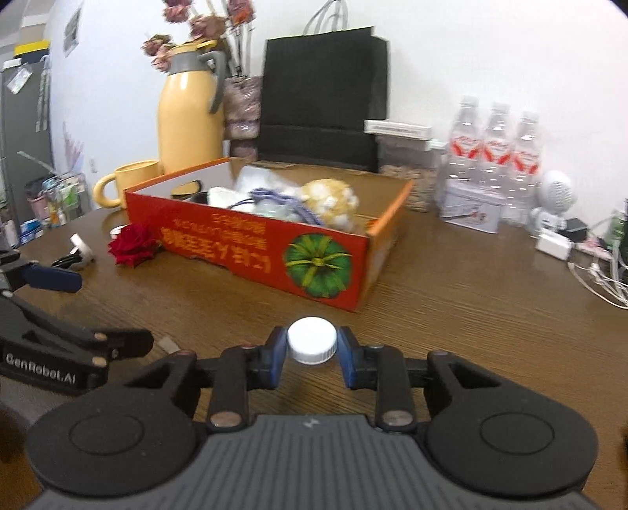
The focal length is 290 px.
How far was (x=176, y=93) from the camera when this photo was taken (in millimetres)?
442

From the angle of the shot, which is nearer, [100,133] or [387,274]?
[387,274]

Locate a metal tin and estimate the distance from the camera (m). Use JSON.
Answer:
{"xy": [471, 206], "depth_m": 0.417}

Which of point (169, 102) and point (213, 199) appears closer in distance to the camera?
point (213, 199)

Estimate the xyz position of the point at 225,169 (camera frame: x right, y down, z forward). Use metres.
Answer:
(-0.159, -0.168, 0.492)

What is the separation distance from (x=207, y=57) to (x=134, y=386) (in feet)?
1.873

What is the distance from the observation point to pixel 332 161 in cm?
52.9

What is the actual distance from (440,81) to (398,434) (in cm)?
61.0

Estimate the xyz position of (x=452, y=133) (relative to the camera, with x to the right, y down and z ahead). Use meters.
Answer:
(0.256, -0.237, 0.459)

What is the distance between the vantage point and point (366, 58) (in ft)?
1.328

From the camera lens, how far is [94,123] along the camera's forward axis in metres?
1.116

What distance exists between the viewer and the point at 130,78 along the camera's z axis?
854 mm

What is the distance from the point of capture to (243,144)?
61.3 centimetres

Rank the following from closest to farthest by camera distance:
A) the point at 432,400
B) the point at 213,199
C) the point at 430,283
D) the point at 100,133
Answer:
the point at 432,400 → the point at 430,283 → the point at 213,199 → the point at 100,133

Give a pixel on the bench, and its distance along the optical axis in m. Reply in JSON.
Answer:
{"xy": [451, 314], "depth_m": 0.241}

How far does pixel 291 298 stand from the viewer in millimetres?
256

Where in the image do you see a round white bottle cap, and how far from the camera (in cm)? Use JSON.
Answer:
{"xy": [312, 339], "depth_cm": 14.2}

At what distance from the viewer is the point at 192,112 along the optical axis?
1.511ft

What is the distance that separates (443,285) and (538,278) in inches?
6.22

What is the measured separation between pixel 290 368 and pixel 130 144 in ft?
4.150
